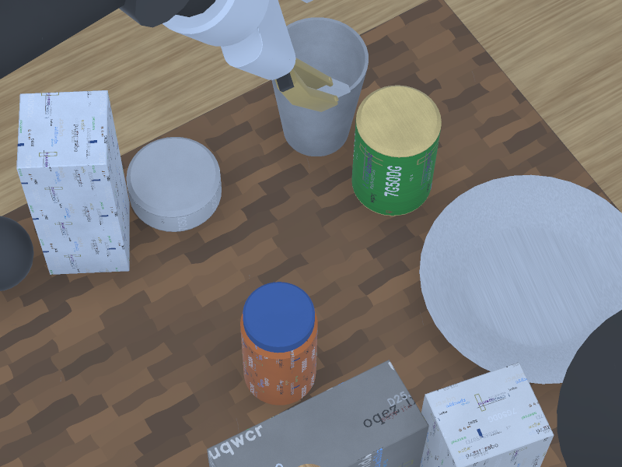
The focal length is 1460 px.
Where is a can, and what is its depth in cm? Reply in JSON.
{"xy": [174, 184], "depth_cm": 131.0}
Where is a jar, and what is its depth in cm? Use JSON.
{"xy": [279, 343], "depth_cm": 114.0}
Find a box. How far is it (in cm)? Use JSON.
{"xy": [74, 180], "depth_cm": 116.5}
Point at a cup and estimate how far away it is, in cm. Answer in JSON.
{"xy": [336, 61], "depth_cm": 134.0}
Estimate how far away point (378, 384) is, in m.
1.145
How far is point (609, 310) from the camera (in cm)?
128.4
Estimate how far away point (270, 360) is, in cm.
115.9
